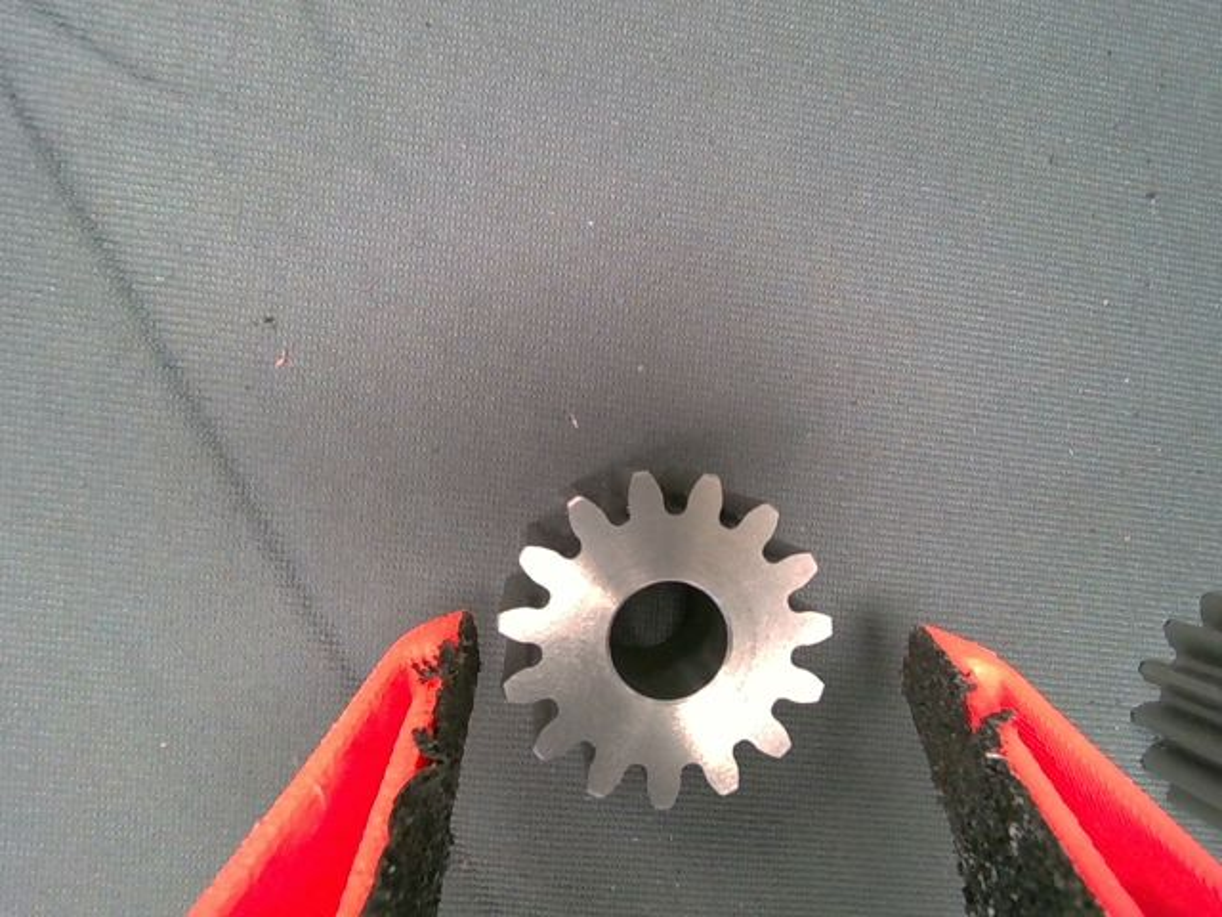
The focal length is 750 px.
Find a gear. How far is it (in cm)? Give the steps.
Pixel: (669, 734)
Opposite edges: (500, 631), (794, 647)
Size in pixels = sqrt((794 - 500)**2 + (647 - 631)**2) = 294 px
Real size ~ 3.6 cm
Distance from the camera = focal length * real size / size in pixels = 750 * 3.6 / 294 = 9.2 cm
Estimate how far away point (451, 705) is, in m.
0.086
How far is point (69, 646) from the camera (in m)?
0.107
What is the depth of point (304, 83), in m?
0.108
